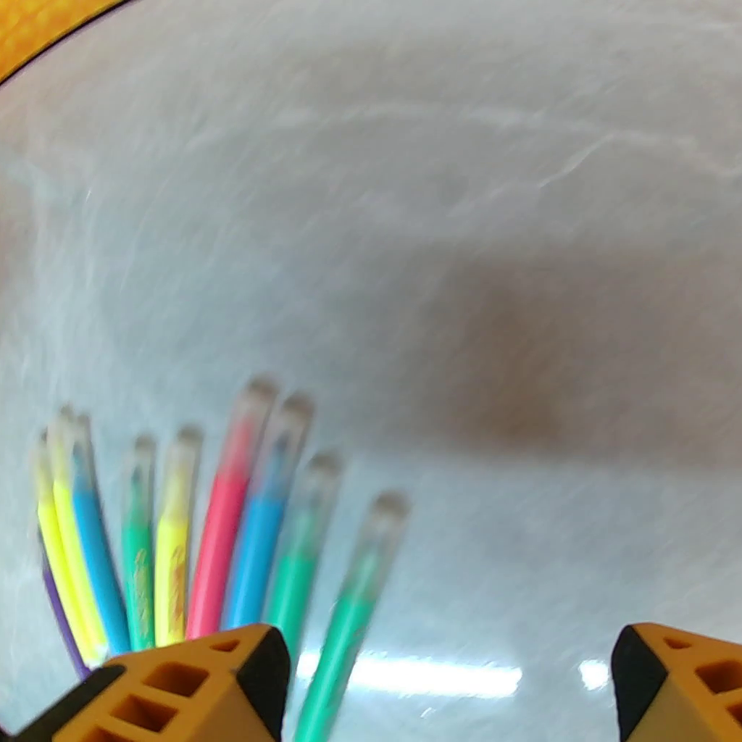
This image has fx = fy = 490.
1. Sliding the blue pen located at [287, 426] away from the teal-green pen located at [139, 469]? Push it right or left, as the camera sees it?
Right.
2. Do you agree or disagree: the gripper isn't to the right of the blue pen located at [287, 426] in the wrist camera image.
Disagree.
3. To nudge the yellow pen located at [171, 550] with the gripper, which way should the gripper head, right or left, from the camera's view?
Left.
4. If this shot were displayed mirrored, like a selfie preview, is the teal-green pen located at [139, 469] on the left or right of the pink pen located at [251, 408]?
Right.
